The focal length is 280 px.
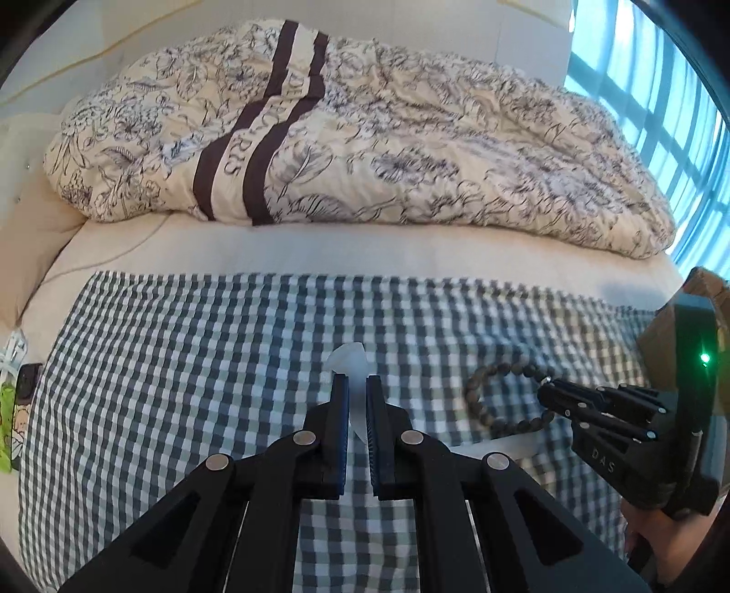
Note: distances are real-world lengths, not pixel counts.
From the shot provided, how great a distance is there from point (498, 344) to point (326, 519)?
202 mm

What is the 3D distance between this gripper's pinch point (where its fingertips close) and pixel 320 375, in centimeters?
9.8

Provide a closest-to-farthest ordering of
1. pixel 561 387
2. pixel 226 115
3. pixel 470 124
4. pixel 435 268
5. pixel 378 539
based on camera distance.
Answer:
pixel 378 539 → pixel 561 387 → pixel 435 268 → pixel 226 115 → pixel 470 124

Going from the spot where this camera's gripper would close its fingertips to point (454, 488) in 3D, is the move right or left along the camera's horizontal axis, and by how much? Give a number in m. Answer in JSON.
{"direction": "right", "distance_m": 0.026}

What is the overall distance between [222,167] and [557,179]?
50.6cm

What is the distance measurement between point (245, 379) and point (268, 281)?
0.11 metres

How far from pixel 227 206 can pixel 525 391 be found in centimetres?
41.7

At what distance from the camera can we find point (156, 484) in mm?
150

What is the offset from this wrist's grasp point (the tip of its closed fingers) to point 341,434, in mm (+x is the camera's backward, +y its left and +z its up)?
(46, 4, -4)

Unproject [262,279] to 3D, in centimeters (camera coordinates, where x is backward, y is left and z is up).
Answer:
(-27.8, 9.4, 3.5)

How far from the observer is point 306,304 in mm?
265

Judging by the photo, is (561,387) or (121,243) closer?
(561,387)

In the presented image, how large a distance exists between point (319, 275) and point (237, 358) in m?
0.12

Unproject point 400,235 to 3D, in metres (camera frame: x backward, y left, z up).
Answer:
(-0.338, -0.058, 0.096)

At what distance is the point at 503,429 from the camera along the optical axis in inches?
7.47

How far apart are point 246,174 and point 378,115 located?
30.7cm

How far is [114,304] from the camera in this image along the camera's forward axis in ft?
0.84

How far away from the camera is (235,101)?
1.365 feet

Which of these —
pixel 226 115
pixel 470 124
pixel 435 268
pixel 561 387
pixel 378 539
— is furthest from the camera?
pixel 470 124

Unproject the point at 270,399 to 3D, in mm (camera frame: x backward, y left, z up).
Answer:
(-208, 66, -68)

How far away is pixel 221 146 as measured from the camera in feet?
1.11

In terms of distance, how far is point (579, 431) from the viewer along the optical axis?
0.410ft

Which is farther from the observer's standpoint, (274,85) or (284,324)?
(274,85)

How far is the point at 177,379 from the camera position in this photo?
211mm

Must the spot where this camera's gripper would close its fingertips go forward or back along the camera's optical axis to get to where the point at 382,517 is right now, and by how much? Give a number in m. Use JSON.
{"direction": "forward", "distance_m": 0.020}

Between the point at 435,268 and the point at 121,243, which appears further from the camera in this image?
the point at 121,243

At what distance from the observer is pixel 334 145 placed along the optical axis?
35.0 cm
